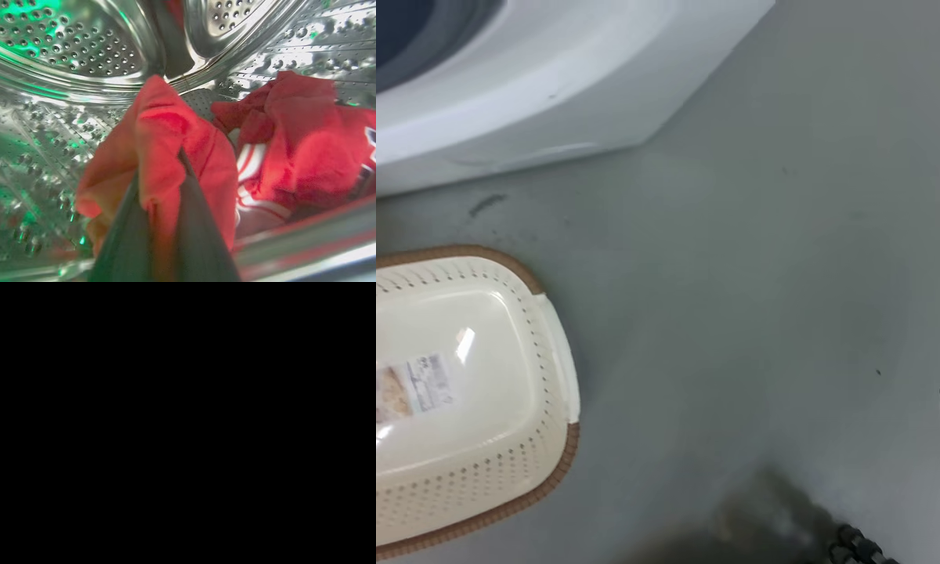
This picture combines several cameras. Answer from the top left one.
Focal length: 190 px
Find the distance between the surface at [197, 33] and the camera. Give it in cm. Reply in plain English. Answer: In camera coordinates, the surface at [197, 33] has a depth of 30.5cm.
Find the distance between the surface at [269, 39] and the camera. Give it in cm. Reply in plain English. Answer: In camera coordinates, the surface at [269, 39] has a depth of 32.5cm.
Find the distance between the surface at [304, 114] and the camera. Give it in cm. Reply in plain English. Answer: In camera coordinates, the surface at [304, 114] has a depth of 18.0cm.
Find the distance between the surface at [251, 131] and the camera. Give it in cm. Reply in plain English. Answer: In camera coordinates, the surface at [251, 131] has a depth of 19.7cm.
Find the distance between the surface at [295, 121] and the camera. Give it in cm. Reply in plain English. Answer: In camera coordinates, the surface at [295, 121] has a depth of 17.9cm.
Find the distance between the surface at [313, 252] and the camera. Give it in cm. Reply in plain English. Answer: In camera coordinates, the surface at [313, 252] has a depth of 13.2cm.
